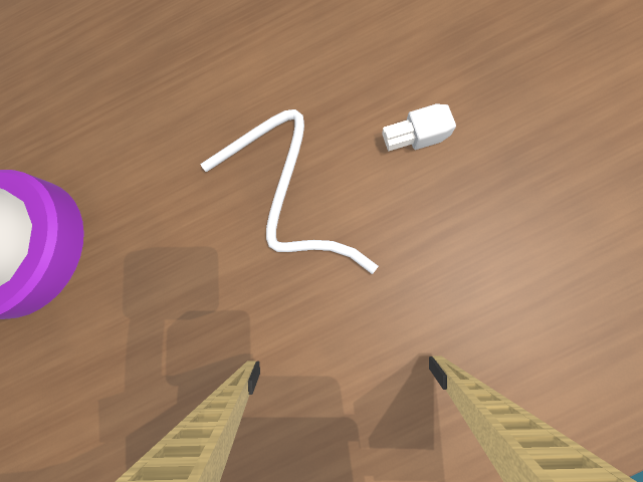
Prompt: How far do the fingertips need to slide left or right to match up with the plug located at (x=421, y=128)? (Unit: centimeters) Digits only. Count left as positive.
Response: -4.3

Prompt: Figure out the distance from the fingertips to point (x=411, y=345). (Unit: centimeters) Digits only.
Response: 3.7

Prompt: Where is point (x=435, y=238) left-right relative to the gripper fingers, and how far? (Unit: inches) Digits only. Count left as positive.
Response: -2.0

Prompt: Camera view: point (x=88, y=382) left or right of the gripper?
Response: left

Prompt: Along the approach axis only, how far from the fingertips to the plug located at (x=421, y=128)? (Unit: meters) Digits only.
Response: 0.028

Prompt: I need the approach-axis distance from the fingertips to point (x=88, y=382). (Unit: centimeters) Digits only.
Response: 2.3

